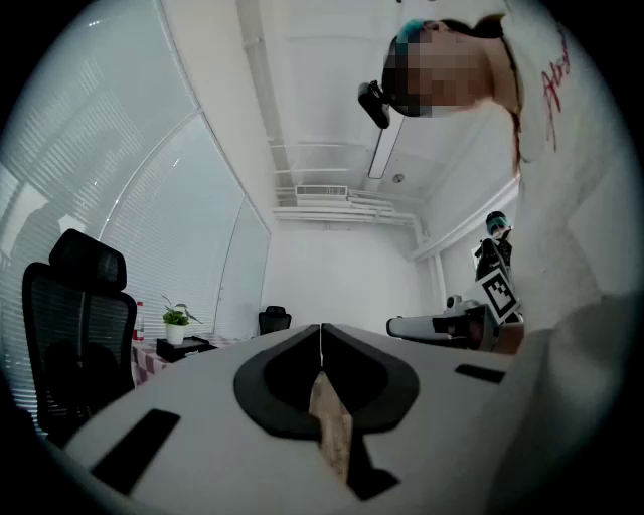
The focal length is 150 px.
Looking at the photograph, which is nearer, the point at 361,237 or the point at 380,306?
the point at 380,306

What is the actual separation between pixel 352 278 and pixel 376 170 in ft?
5.839

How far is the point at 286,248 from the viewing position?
2.823 meters

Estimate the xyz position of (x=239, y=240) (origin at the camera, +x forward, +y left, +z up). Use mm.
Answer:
(1696, 960, 160)

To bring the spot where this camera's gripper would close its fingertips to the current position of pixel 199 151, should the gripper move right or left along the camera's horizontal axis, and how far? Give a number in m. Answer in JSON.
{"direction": "left", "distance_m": 0.979}

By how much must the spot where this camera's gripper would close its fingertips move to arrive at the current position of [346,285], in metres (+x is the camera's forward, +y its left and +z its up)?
(2.487, -0.461, -0.492)

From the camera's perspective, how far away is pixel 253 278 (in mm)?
2068

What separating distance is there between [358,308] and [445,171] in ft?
9.507

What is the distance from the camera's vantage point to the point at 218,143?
1069 millimetres

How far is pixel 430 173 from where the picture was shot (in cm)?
221.9

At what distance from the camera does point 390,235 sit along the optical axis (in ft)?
9.970

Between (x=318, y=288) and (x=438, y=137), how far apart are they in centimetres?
314.3

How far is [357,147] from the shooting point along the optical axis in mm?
2089

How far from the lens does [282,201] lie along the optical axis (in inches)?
118.27

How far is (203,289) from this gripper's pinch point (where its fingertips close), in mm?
1451

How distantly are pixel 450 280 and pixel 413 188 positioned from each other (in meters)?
1.870

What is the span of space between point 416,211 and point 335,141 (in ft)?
7.240

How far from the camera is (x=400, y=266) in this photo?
276.9cm

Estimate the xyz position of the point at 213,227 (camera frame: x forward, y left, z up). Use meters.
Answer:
(1.234, 0.987, 0.246)

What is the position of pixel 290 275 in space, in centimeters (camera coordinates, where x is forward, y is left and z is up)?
(261.9, 52.1, -37.0)

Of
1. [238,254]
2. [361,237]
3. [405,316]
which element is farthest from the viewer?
[361,237]

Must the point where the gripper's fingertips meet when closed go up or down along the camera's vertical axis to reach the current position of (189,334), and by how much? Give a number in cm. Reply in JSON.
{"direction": "down", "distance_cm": 57.9}

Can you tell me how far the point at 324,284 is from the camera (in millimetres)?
2592

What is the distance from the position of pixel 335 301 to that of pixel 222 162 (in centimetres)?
245.7

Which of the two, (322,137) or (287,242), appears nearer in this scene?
(322,137)

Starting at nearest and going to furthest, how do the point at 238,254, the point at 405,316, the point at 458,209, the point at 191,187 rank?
1. the point at 191,187
2. the point at 238,254
3. the point at 458,209
4. the point at 405,316

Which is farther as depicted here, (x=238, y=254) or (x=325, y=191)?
(x=325, y=191)
